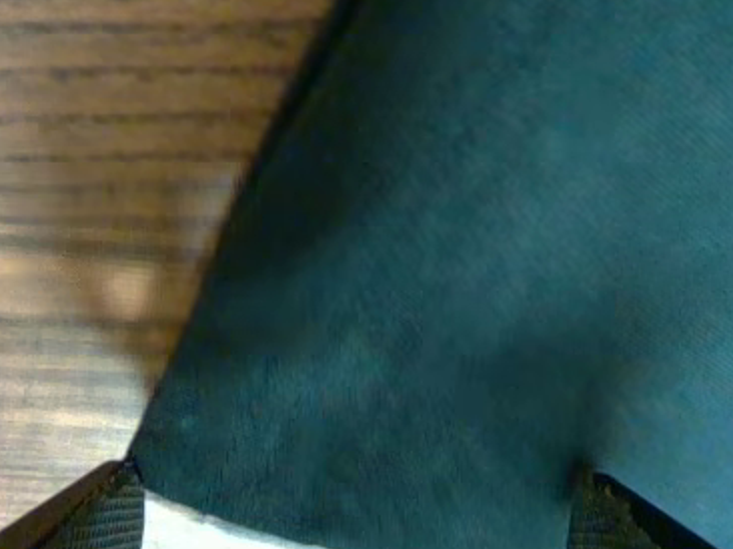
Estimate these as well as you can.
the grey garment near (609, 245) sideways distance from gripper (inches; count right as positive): +1.4
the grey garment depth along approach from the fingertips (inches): 0.5
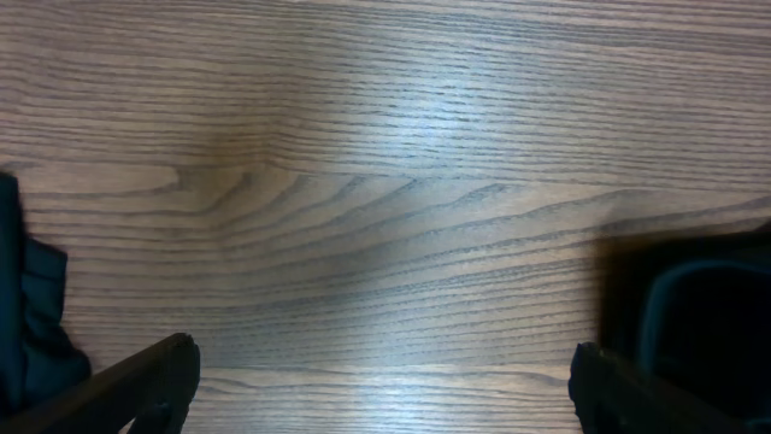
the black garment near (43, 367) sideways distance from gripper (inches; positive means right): -7.6
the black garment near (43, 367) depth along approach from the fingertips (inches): 3.4
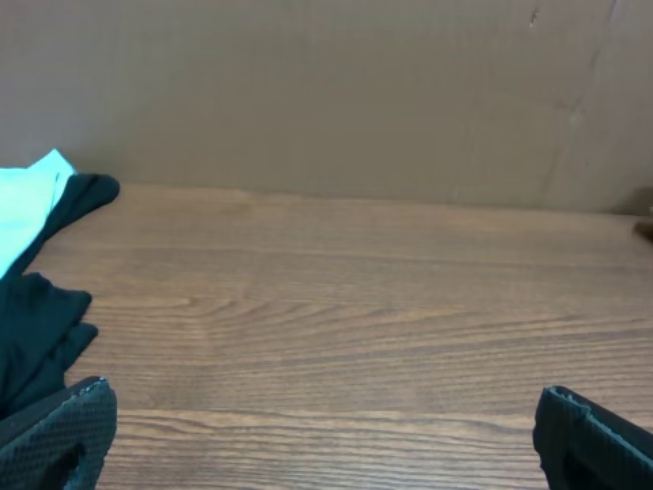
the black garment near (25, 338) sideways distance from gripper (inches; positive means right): -8.3
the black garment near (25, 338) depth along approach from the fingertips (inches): 6.8
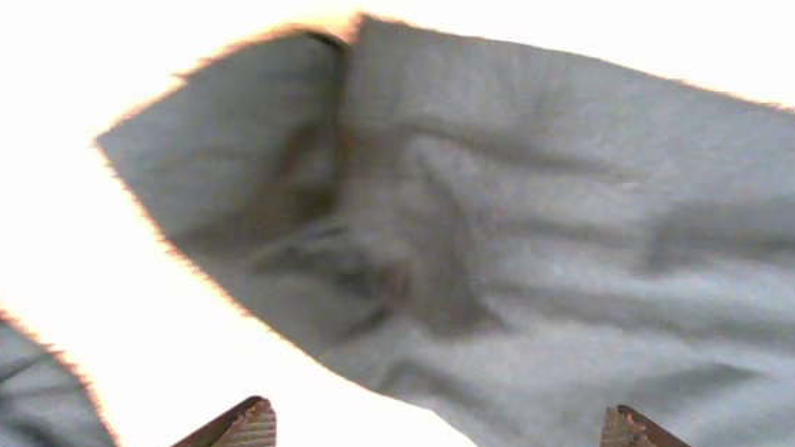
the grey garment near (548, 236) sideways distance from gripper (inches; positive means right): +2.1
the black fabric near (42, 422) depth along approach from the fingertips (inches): 4.8
